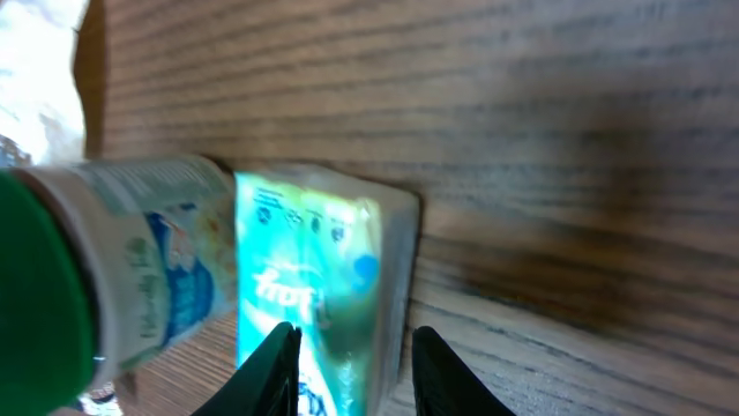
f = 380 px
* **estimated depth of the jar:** 93 millimeters.
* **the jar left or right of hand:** Left.
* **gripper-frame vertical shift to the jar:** Up by 20 millimeters.
